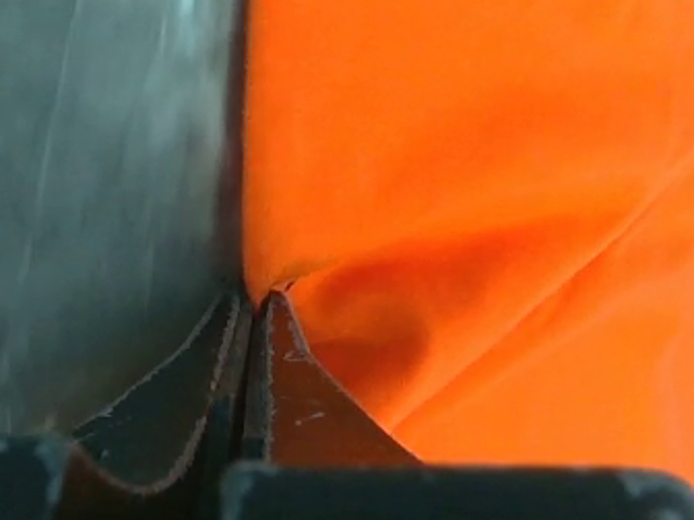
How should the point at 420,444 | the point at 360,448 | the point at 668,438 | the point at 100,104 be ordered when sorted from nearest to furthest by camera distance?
the point at 360,448, the point at 100,104, the point at 420,444, the point at 668,438

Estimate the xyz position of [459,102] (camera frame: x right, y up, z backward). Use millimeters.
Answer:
(22, 32, -161)

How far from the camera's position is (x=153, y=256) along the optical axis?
0.452 feet

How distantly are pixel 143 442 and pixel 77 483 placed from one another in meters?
0.040

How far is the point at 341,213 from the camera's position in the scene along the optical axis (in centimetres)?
15.2

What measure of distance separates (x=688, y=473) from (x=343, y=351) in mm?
223

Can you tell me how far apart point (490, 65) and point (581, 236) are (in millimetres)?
55

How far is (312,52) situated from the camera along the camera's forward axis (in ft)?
0.447

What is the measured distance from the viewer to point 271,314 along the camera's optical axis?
4.99 inches

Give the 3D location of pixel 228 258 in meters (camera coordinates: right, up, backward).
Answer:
(-0.022, 0.000, -0.149)

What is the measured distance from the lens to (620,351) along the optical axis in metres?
0.245

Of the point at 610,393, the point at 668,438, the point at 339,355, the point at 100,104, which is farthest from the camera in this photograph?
the point at 668,438

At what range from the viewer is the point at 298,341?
11.6 centimetres

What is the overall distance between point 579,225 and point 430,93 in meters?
0.061

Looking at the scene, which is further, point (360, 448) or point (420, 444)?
point (420, 444)

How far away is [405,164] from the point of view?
157 millimetres

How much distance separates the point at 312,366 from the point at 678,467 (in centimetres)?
25.6

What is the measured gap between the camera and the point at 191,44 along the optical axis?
12.4 centimetres

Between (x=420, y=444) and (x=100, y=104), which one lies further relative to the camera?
(x=420, y=444)

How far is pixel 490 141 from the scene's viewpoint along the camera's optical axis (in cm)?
16.8

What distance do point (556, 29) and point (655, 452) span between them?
178 millimetres

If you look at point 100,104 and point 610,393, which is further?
point 610,393

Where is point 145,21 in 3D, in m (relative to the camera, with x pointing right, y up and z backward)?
(-0.030, 0.036, -0.118)
